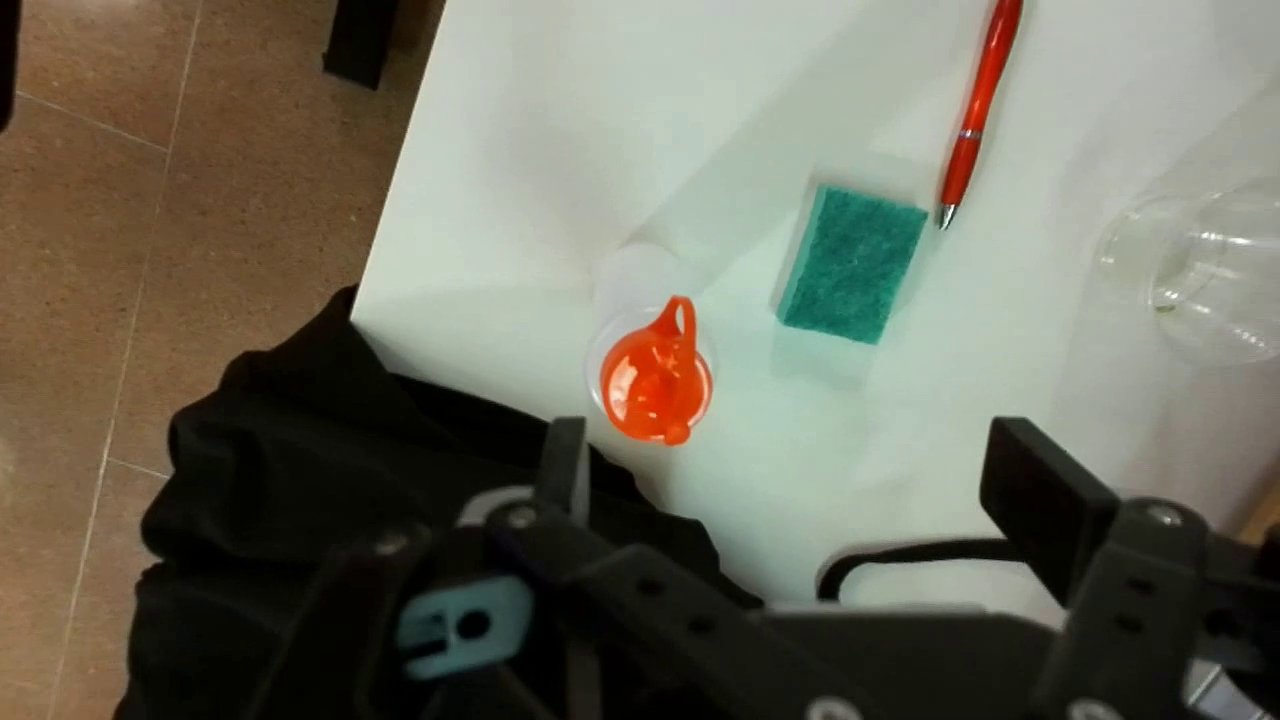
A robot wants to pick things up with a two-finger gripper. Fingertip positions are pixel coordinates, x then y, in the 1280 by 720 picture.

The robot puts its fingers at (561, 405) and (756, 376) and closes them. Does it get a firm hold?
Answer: Yes

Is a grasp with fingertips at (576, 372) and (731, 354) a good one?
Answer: Yes

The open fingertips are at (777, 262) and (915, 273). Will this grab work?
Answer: Yes

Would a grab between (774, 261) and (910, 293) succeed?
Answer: Yes

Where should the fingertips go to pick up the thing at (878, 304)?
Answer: [[781, 248], [913, 280]]

